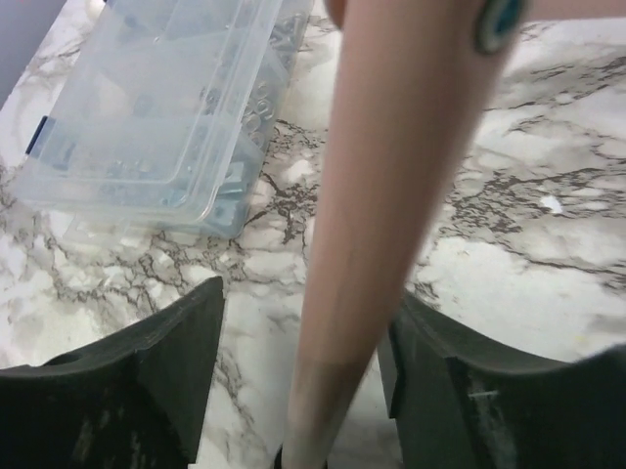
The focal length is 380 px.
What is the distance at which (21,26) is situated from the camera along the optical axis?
1.331 ft

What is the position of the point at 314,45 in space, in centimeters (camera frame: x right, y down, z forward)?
(-0.1, -11.2, 22.3)

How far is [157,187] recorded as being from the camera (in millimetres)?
175

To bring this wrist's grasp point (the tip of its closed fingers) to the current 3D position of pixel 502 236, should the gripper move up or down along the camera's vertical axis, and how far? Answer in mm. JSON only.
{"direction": "up", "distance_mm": 20}

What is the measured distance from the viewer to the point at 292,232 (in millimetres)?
183

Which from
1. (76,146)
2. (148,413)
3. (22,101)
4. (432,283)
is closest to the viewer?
(148,413)

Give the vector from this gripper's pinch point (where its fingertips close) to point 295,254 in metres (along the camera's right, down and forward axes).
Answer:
(-0.003, -0.012, 0.028)

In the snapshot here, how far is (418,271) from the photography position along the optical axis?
15.3cm

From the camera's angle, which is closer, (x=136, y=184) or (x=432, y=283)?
(x=432, y=283)

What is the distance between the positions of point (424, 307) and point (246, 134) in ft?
0.405

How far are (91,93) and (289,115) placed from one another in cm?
11.9

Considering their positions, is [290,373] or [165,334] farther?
[290,373]

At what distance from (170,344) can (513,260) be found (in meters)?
0.119

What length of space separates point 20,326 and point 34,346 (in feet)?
0.076

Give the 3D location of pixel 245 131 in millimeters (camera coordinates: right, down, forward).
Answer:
(-34, -51, 184)

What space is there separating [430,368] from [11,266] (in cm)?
30.0

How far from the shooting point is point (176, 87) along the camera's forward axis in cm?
19.8

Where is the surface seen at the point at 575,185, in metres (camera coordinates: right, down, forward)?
(0.097, -0.019, 0.141)

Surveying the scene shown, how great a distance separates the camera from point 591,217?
13.5 cm

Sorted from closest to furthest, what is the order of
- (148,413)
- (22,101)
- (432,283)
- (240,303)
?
(148,413) < (432,283) < (240,303) < (22,101)

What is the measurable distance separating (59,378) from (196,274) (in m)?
0.144

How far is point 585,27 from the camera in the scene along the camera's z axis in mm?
162

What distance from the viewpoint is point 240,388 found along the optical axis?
165mm

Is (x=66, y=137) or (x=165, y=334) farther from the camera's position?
(x=66, y=137)

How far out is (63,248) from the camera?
0.813 feet

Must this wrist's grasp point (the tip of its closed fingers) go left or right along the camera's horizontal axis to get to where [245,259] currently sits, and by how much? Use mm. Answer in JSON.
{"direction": "left", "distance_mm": 29}

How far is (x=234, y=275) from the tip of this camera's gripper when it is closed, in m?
0.051
